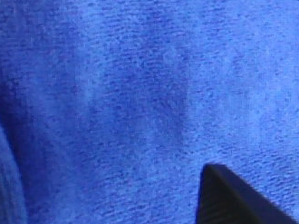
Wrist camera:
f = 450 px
The side-to-side move that centers the gripper on the plush cloth seen at column 150, row 45 is 1.8 cm to the right.
Measured along the approach axis, the fingertips are short of the plush cloth seen at column 150, row 45 by 3.0 cm.
For the fingers to point right at the plush cloth seen at column 150, row 45, the wrist-cam view says move up.
